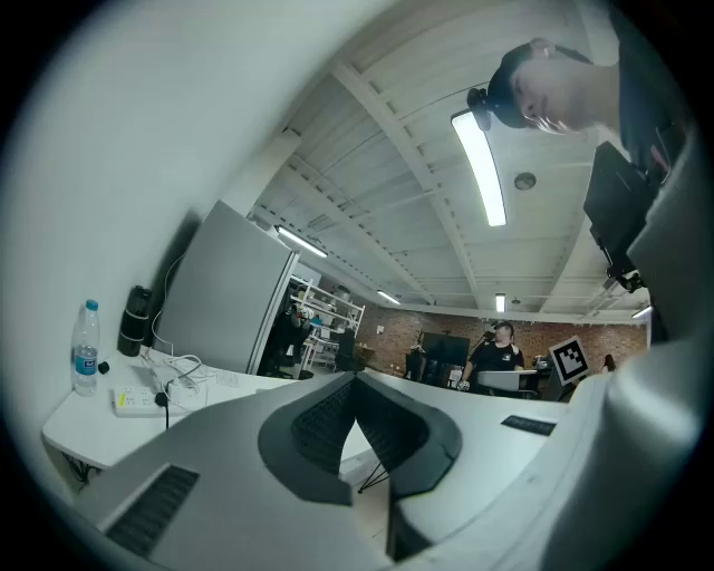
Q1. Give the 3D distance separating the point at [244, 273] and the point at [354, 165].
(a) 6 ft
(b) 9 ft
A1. (a) 6 ft

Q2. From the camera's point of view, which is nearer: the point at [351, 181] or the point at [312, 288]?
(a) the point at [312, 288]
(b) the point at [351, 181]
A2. (b) the point at [351, 181]

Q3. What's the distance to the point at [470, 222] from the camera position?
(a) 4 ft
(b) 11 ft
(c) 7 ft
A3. (c) 7 ft

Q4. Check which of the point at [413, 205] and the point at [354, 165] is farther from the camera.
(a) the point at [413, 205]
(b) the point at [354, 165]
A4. (a) the point at [413, 205]

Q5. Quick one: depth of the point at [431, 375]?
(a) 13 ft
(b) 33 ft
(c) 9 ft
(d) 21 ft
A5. (a) 13 ft

